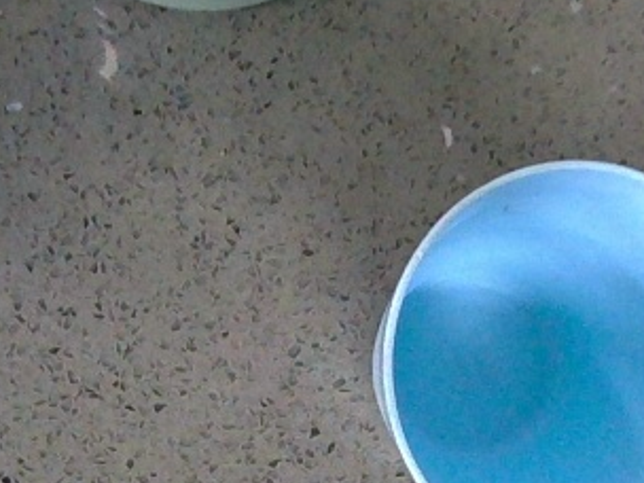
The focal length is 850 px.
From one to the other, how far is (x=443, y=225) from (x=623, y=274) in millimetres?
61

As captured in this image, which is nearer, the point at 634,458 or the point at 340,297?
the point at 634,458

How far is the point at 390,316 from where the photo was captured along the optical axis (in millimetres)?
147

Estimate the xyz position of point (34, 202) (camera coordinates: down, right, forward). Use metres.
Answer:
(-0.009, -0.074, 0.227)

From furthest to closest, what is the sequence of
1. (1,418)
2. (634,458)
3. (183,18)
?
(183,18) > (1,418) > (634,458)

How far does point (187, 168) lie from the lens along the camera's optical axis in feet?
0.765

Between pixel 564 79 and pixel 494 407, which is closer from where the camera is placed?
pixel 494 407

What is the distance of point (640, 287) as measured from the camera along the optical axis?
0.604 ft

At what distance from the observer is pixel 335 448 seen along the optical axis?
0.225m

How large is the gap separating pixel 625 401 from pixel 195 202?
0.401 ft

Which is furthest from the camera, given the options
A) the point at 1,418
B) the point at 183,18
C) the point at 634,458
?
the point at 183,18

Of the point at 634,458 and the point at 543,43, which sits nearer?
the point at 634,458

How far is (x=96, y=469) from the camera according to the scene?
21.8 cm

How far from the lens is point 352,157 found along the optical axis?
238mm

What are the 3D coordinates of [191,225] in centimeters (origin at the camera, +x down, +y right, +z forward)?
(-0.4, -3.4, 23.1)

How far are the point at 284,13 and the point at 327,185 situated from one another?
0.049 meters

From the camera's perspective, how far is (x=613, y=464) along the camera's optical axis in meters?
0.183

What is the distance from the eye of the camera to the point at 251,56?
24.0 cm

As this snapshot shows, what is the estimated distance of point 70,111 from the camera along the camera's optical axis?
23.2 centimetres

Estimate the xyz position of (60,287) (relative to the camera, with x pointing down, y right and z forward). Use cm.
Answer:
(1.2, -6.7, 22.4)

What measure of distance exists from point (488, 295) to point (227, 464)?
0.085m

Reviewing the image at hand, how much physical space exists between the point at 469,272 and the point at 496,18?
0.076 meters

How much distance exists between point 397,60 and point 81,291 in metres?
0.107
